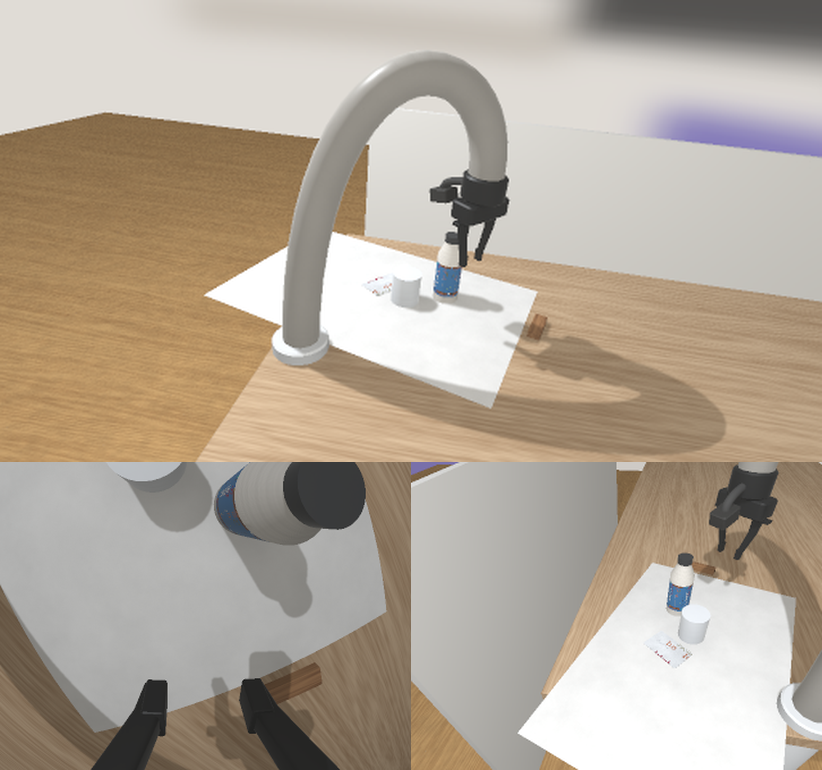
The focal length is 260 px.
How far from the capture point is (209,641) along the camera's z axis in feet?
0.80

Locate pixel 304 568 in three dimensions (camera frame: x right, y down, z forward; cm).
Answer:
(9.2, -4.2, 23.0)

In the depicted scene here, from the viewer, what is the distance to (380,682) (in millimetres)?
296

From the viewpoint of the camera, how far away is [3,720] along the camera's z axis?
0.864 ft

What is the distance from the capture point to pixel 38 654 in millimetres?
234

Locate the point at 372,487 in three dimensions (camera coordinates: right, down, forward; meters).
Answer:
(0.175, -0.125, 0.208)

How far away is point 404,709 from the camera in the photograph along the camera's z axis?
330 millimetres

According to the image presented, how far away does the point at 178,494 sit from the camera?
197 millimetres

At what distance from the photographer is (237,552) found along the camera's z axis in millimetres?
218

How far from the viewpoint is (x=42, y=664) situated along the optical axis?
0.24m

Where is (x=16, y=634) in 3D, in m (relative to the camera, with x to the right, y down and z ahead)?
(-0.196, 0.024, 0.224)

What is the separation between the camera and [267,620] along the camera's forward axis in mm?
244
